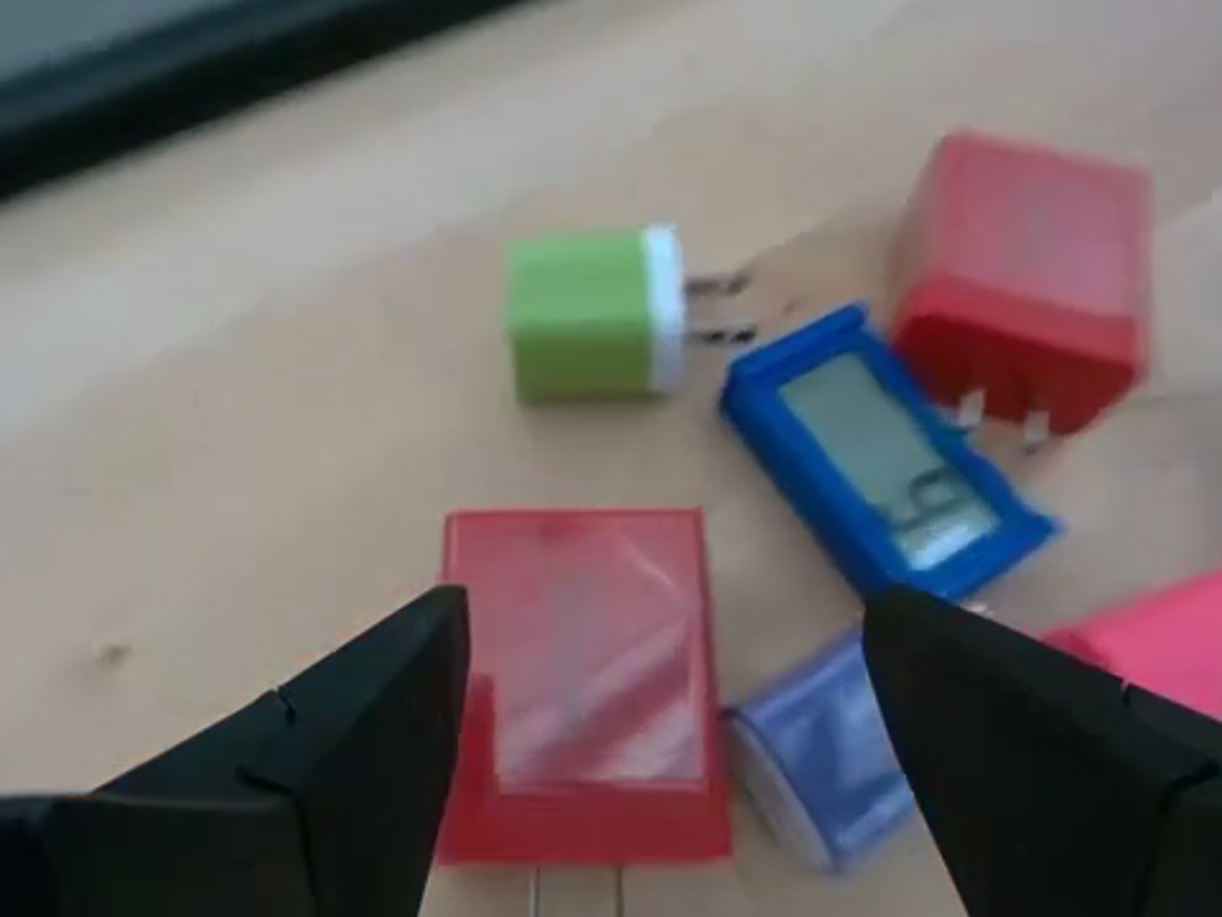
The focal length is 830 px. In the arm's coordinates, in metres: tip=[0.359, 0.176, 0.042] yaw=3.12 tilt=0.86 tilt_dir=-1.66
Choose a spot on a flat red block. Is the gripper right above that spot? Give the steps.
Flat red block: pixel (581, 676)
Spot straight below the gripper: (640, 660)
Error right in the picture ≈ -0.009 m
Error up in the picture ≈ -0.002 m
Picture right, in the arm's axes = (cos(yaw), sin(yaw)) = (cos(3.12), sin(3.12)) = (-1.000, 0.022)
Picture up, in the arm's axes = (-sin(yaw), cos(yaw)) = (-0.022, -1.000)
Move = error right · picture right + error up · picture up = -0.009 · (-1.000, 0.022) + (-0.002) · (-0.022, -1.000) = (0.009, 0.002) m
Goal = tip + move = (0.359, 0.176) + (0.009, 0.002) = (0.368, 0.178) m
Distance to move = √(0.009² + 0.002²) = 0.009 m
Lined up (within 0.02 m)? 0.009 < 0.02, so yes
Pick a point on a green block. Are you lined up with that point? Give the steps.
Green block: pixel (594, 322)
Spot straight below the gripper: (640, 660)
Error right in the picture ≈ -0.007 m
Error up in the picture ≈ 0.066 m
Picture right, in the arm's axes = (cos(yaw), sin(yaw)) = (cos(3.12), sin(3.12)) = (-1.000, 0.022)
Picture up, in the arm's axes = (-sin(yaw), cos(yaw)) = (-0.022, -1.000)
Move = error right · picture right + error up · picture up = -0.007 · (-1.000, 0.022) + 0.066 · (-0.022, -1.000) = (0.006, -0.066) m
Goal = tip + move = (0.359, 0.176) + (0.006, -0.066) = (0.365, 0.110) m
Distance to move = √(0.006² + (-0.066)²) = 0.066 m
Lined up (within 0.02 m)? 0.066 ≥ 0.02, so no
